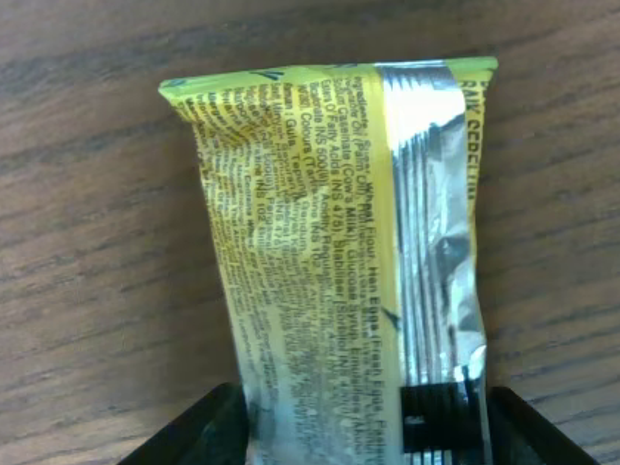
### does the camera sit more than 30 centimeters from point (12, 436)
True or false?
False.

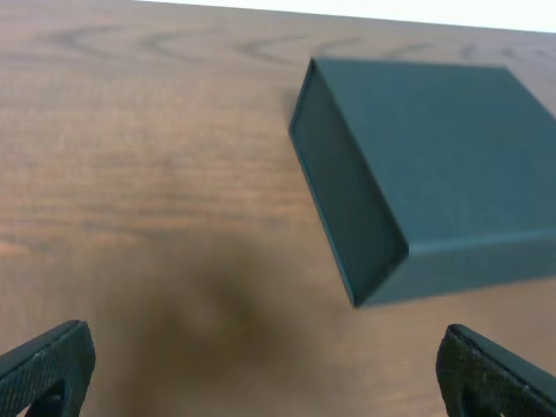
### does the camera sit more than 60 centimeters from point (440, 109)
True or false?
False.

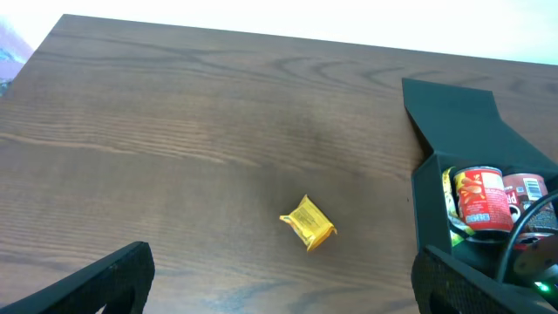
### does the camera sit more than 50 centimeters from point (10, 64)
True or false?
True.

